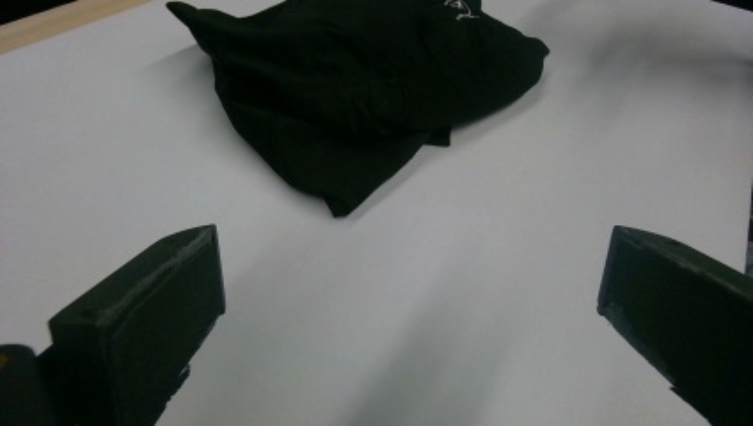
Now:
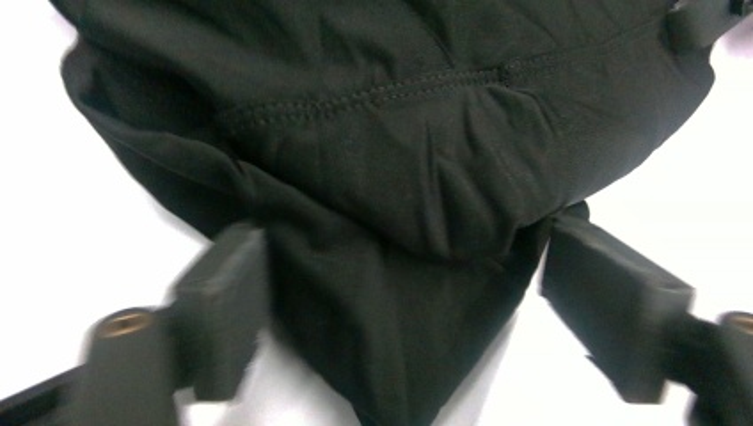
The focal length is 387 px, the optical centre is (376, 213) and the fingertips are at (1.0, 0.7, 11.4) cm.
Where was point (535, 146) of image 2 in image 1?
[395, 97]
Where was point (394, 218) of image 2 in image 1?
[337, 120]
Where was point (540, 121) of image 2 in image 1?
[398, 89]
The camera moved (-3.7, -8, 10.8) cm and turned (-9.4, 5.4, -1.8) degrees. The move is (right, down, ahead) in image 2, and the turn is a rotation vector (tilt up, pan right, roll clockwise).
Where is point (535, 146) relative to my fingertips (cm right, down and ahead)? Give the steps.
In image 1: (395, 97)
Lens distortion: small
Corrected for the turn = (395, 97) rotated by (9.4, -5.4, 1.8) degrees = (363, 24)
Disparity in x = 363 - 535 = -172 px
Pixels from centre = 363 - 376 = -13 px
Depth = (focal length * move right - pixels from centre * move ahead) / disparity = (387 * (-3.7) - (-13) * 10.8) / (-172) = (-1431.9 - (-140.4)) / (-172) = -1291.5 / (-172) = 7.5 cm
Right of the camera = (x - centre x) * depth / focal length = (535 - 376) * 7.5 / 387 = 3.1 cm
Down from the camera = (y - centre y) * depth / focal length = (146 - 213) * 7.5 / 387 = -1.3 cm
Offset = (right, down, depth) - fingertips = (3.1, -1.3, 7.5) - (1.0, 0.7, 11.4) = (2.1, -2.0, -3.9) cm
Between the fingers? no
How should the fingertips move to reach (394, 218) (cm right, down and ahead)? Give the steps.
In image 1: (337, 120)
Lens distortion: small
Corrected for the turn = (337, 120) rotated by (9.4, -5.4, 1.8) degrees = (301, 46)
Disparity in y = 46 - 218 = -172 px
Pixels from centre = 46 - 213 = -167 px
Depth = (focal length * move down - pixels from centre * move ahead) / disparity = (387 * (-8) - (-167) * 10.8) / (-172) = (-3096 - (-1803.6)) / (-172) = -1292.4 / (-172) = 7.5 cm
Right of the camera = (x - centre x) * depth / focal length = (394 - 376) * 7.5 / 387 = 0.3 cm
Down from the camera = (y - centre y) * depth / focal length = (218 - 213) * 7.5 / 387 = 0.1 cm
Offset = (right, down, depth) - fingertips = (0.3, 0.1, 7.5) - (1.0, 0.7, 11.4) = (-0.7, -0.6, -3.9) cm
Between the fingers? maybe
